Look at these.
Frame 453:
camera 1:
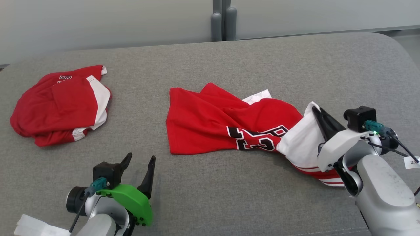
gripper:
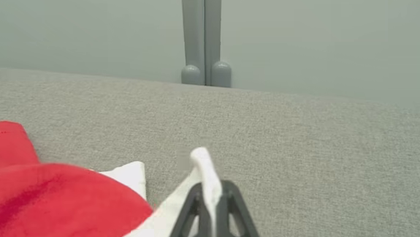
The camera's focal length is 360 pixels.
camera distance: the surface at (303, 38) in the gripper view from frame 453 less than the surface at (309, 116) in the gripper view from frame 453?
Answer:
no
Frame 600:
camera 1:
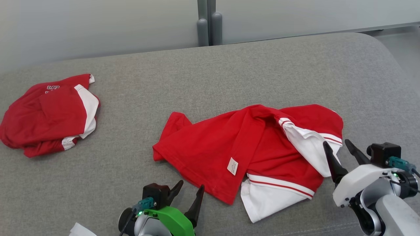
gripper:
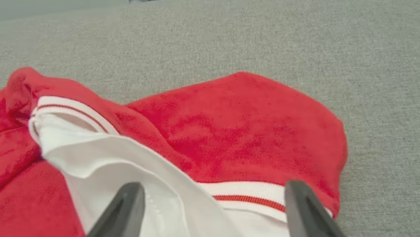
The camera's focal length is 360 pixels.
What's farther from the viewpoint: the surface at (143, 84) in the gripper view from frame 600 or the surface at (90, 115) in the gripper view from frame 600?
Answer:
the surface at (143, 84) in the gripper view from frame 600
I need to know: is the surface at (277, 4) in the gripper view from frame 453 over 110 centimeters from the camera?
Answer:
no
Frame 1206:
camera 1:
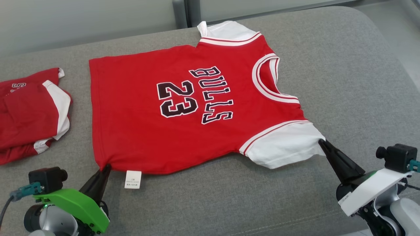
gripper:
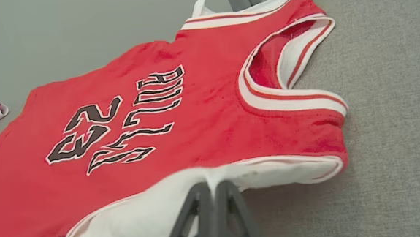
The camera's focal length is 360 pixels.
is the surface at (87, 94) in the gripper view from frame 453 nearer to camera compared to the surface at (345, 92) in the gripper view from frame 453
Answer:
yes
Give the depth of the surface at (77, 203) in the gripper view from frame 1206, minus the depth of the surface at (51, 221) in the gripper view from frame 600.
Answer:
12.3 centimeters
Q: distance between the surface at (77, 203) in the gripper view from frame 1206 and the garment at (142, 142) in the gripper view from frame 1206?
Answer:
7.3 centimeters
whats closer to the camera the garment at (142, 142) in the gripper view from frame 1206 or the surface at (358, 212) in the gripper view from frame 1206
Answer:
the surface at (358, 212) in the gripper view from frame 1206
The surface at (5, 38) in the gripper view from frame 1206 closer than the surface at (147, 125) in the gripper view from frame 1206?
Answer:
no
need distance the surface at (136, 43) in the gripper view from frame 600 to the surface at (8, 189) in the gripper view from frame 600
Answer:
18.1 centimeters
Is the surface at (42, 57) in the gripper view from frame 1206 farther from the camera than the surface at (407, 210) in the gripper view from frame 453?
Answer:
yes
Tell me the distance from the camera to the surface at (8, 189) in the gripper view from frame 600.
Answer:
17.8 centimeters
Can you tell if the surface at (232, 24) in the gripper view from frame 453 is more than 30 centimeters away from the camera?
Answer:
yes
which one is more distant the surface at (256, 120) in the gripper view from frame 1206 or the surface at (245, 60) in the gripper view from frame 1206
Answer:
the surface at (245, 60) in the gripper view from frame 1206
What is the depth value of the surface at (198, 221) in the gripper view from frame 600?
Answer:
12.5 centimeters
